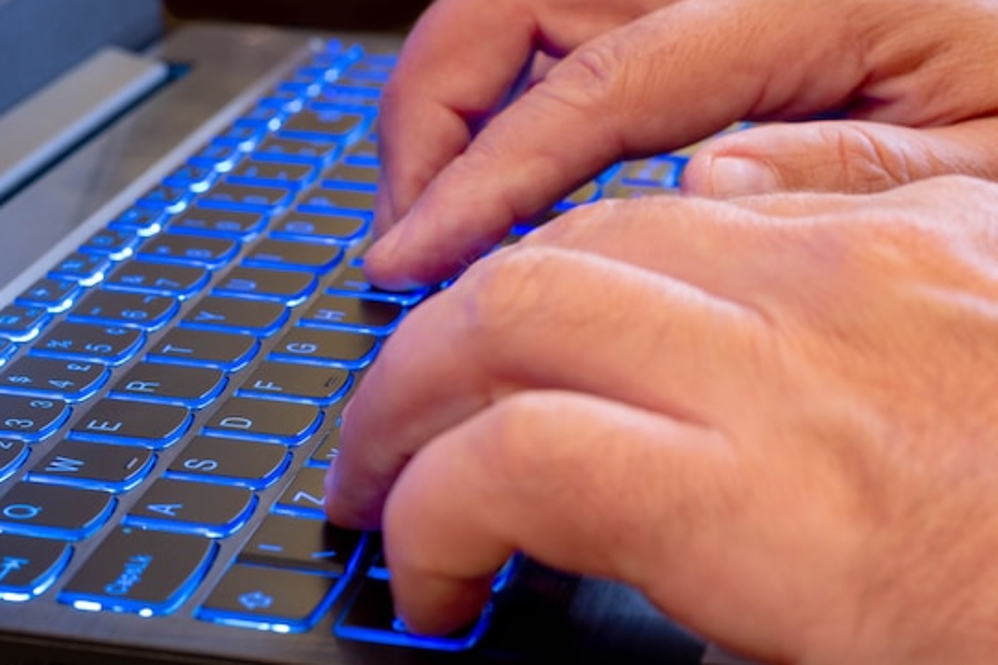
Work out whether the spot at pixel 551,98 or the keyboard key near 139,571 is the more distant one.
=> spot at pixel 551,98
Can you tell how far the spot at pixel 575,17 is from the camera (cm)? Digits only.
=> 31.1
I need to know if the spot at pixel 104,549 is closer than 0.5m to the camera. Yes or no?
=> Yes
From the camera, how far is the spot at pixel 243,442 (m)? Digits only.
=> 0.253
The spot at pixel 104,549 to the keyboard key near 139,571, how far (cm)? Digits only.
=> 0.6
